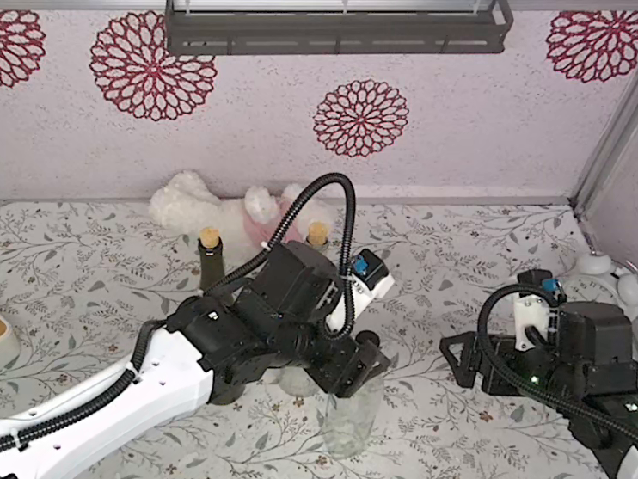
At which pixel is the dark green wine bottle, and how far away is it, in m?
(211, 257), 0.744 m
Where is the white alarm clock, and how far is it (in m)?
(622, 285), 0.963 m
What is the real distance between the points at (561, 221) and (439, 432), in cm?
53.1
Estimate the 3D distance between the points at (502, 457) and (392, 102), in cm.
60.8
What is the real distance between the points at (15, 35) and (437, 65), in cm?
68.4
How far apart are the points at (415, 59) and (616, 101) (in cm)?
36.9
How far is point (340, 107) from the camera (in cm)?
112.9
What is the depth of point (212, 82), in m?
1.086
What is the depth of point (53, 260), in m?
1.152
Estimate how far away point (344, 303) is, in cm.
64.6
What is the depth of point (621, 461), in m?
0.556
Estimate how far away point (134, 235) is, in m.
1.191
